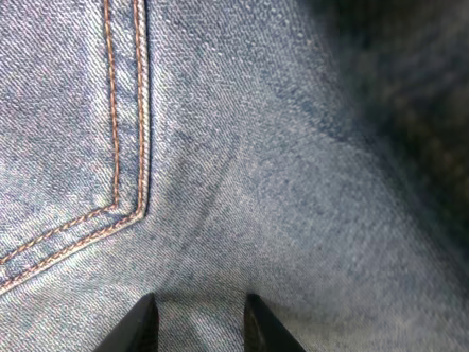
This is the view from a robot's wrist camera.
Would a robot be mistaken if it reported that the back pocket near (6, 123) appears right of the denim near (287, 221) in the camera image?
yes

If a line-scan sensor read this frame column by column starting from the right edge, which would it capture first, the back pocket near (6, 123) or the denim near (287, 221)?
the denim

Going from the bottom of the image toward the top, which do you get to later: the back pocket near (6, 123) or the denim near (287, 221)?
the back pocket

